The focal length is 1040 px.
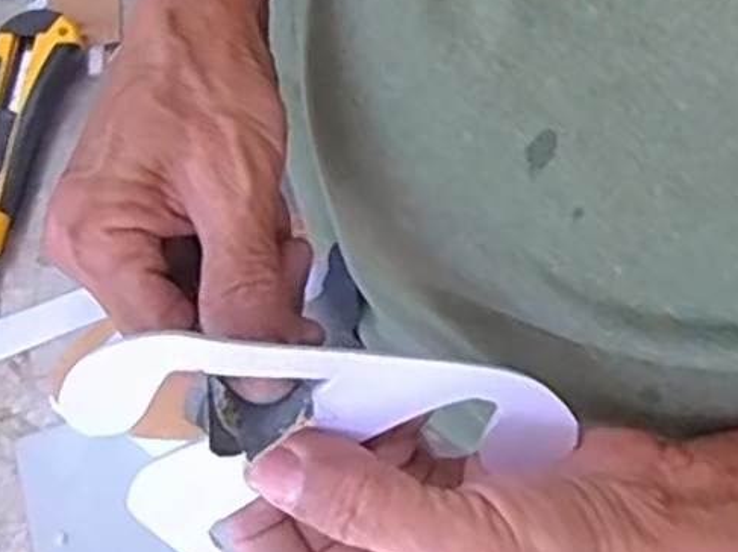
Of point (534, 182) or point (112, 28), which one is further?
point (112, 28)

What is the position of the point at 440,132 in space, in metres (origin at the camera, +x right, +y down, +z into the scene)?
(0.019, -0.039, 0.285)

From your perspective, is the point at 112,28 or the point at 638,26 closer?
the point at 638,26

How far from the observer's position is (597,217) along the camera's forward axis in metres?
0.269

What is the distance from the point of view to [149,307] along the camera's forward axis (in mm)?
280

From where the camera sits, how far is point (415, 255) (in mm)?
314

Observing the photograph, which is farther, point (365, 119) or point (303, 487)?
point (365, 119)

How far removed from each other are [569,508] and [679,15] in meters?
0.119

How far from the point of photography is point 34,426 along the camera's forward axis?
0.474 metres

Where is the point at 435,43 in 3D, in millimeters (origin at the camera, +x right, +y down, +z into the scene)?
(18, -62, 277)

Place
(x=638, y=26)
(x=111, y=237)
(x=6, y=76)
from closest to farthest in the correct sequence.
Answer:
(x=638, y=26), (x=111, y=237), (x=6, y=76)

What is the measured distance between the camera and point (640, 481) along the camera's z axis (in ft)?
0.884

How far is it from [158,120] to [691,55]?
13.8 cm

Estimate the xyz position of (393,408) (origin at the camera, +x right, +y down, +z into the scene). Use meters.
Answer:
(0.006, 0.036, 0.280)

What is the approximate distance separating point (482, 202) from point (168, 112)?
0.090 m

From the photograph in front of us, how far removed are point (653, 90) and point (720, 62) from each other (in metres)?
0.016

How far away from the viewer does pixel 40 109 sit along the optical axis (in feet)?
1.670

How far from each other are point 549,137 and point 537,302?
0.150 ft

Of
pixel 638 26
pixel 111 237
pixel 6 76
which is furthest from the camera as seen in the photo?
pixel 6 76

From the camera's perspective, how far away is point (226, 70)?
29.0 cm

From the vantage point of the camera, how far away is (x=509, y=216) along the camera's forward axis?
0.283 meters

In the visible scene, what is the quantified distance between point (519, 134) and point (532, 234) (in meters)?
0.028

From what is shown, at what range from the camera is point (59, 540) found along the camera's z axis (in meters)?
0.458
